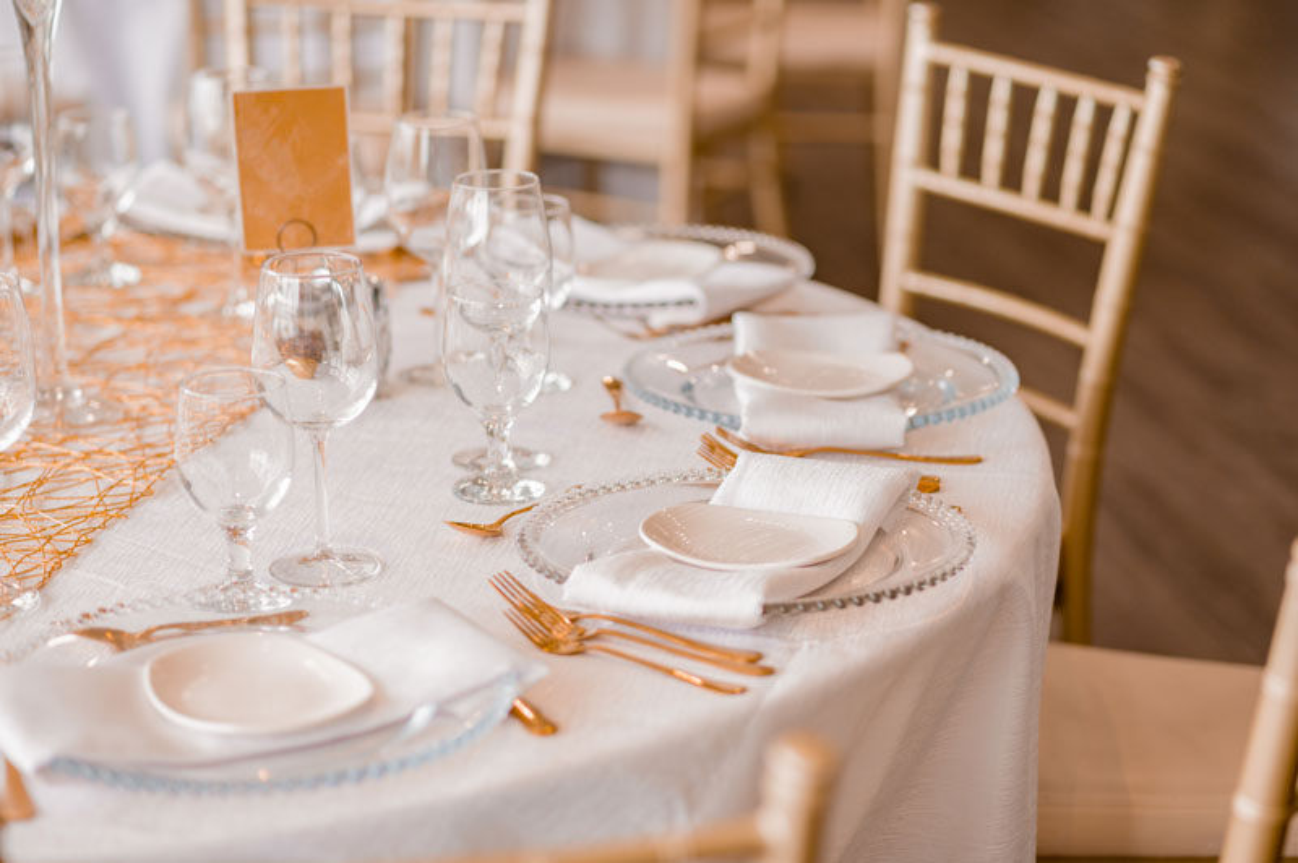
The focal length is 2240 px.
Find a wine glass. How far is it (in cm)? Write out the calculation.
Position in the image: (318, 378)
Edge pixels: (312, 252), (328, 586)
Apparent span = √((328 − 312)² + (586 − 252)²) = 334 px
Actual span ≈ 22.7 cm
Depth = focal length × actual span ÷ apparent span = 2240 × 22.7 ÷ 334 = 152.2 cm
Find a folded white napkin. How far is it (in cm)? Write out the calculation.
Position in the image: (755, 586)
Edge pixels: (567, 602), (914, 472)
Apparent span = √((914 − 567)² + (602 − 472)²) = 371 px
Actual span ≈ 24.4 cm
Depth = focal length × actual span ÷ apparent span = 2240 × 24.4 ÷ 371 = 147.3 cm
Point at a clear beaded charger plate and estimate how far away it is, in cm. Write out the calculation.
Position in the image: (625, 505)
Edge pixels: (528, 521), (969, 557)
Apparent span = √((969 − 528)² + (557 − 521)²) = 442 px
Actual span ≈ 30.9 cm
Depth = focal length × actual span ÷ apparent span = 2240 × 30.9 ÷ 442 = 156.6 cm
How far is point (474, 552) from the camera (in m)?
1.57
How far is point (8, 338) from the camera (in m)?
1.52
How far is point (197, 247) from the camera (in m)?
2.30
